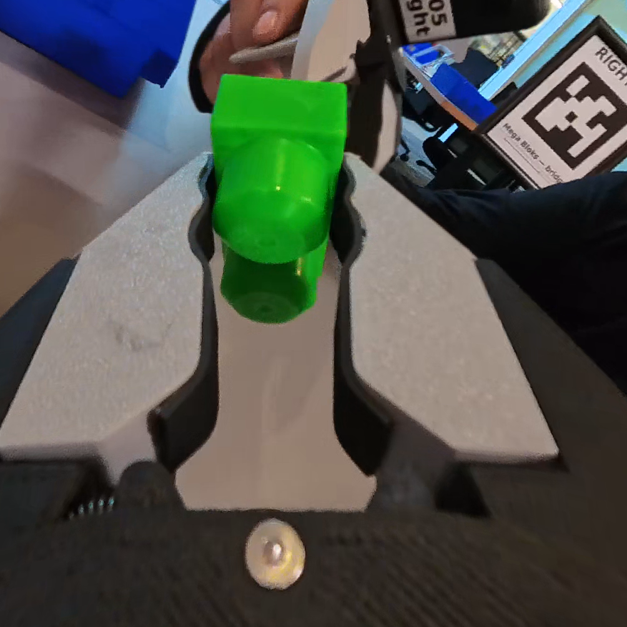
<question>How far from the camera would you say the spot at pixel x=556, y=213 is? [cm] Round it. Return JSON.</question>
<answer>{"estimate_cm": 48}</answer>
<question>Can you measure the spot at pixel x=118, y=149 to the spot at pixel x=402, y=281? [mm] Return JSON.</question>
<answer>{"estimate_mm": 262}</answer>
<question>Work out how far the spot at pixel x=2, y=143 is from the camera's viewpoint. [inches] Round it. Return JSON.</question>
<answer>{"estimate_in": 9}</answer>
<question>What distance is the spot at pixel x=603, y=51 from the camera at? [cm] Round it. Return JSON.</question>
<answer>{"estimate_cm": 90}</answer>
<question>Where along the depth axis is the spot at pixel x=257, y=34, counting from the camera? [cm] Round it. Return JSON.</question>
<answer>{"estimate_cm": 21}</answer>
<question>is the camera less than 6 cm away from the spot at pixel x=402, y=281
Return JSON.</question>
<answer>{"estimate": false}</answer>
